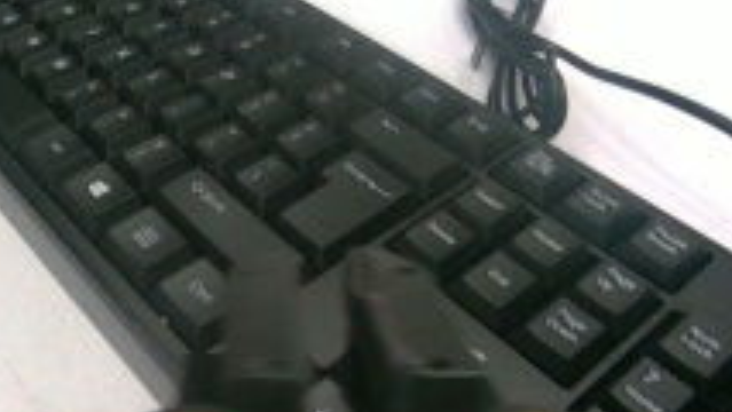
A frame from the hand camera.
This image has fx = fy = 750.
> Which has the lower depth value, pixel (328, 327) or pixel (441, 56)?
It's pixel (328, 327).
> Which has the lower depth value, pixel (506, 169) or pixel (606, 307)?
It's pixel (606, 307).
> Estimate the distance from the camera to pixel (500, 341). [millimeters]
Somewhere near 176 mm.
> Checking: how far is pixel (118, 272) from my camera right now (millimeters)?
Its depth is about 183 mm.
> What's the range from the camera to pixel (396, 248) (millimeters)?
195 mm or so.
> Pixel (118, 272) and pixel (328, 327): distance (millimeters)?
Looks like 56 mm.
